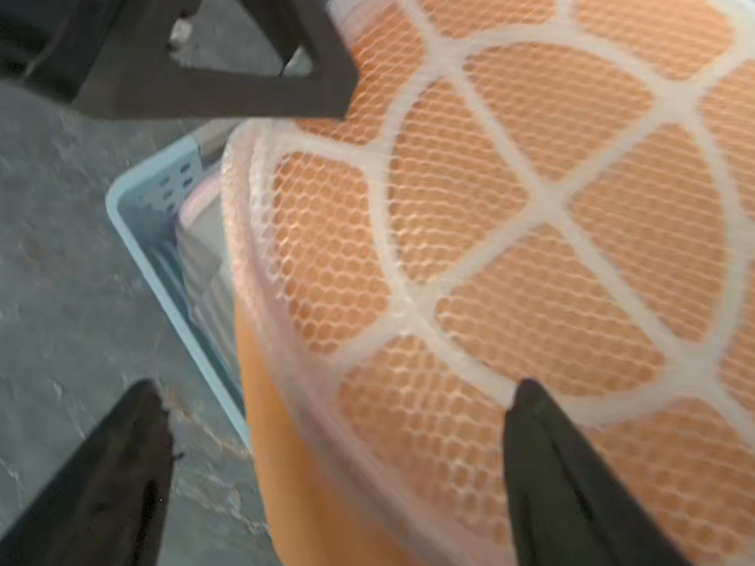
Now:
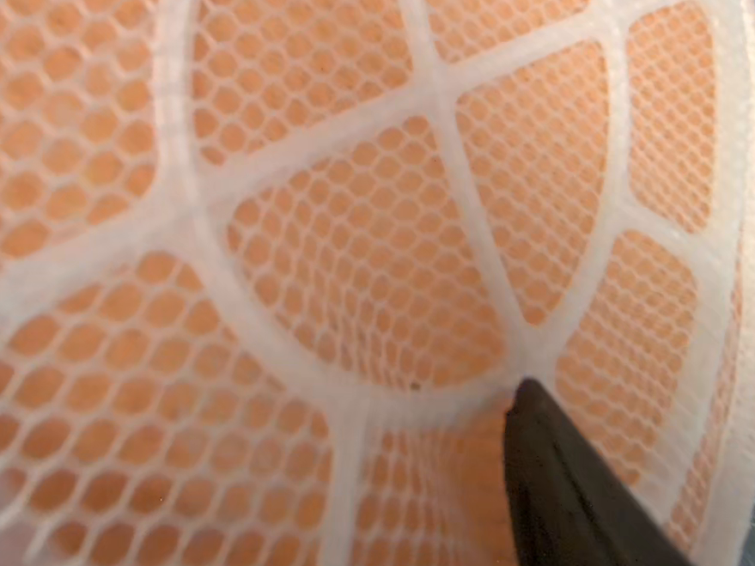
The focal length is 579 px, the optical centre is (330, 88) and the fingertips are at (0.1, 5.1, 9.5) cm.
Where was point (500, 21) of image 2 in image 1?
[585, 137]
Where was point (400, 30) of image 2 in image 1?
[509, 175]
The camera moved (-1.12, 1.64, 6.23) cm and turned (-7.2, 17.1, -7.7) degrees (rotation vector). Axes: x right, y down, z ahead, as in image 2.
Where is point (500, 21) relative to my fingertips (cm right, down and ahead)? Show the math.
In image 1: (585, 137)
Lens distortion: small
Without the rotation = (585, 137) rotated by (7.2, -17.1, 7.7) degrees = (394, 83)
Disparity in x = 394 − 500 = -106 px
Pixels from centre = 394 − 330 = 64 px
Depth = (focal length × move right − pixels from centre × move ahead) ÷ disparity = (579 × (-1.12) − 64 × 6.23) ÷ (-106) = (-648.48 − 398.72) ÷ (-106) = -1047.2 ÷ (-106) = 9.9 cm
Right of the camera = (x − centre x) × depth ÷ focal length = (500 − 330) × 9.9 ÷ 579 = 2.9 cm
Down from the camera = (y − centre y) × depth ÷ focal length = (21 − 88) × 9.9 ÷ 579 = -1.1 cm
From the fingertips = (right, down, depth) − fingertips = (2.9, -1.1, 9.9) − (0.1, 5.1, 9.5) = (2.8, -6.2, 0.4) cm
Between the fingers? no
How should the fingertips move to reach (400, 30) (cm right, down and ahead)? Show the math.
In image 1: (509, 175)
Lens distortion: small, but non-square pixels can throw off triangulation
Depth ≈ 8.9 cm
Right of the camera = (x − centre x) × depth ÷ focal length = (400 − 330) × 8.9 ÷ 579 = 1.1 cm
Down from the camera = (y − centre y) × depth ÷ focal length = (30 − 88) × 8.9 ÷ 579 = -0.9 cm
From the fingertips = (right, down, depth) − fingertips = (1.1, -0.9, 8.9) − (0.1, 5.1, 9.5) = (1.0, -6.0, -0.6) cm
Between the fingers? no
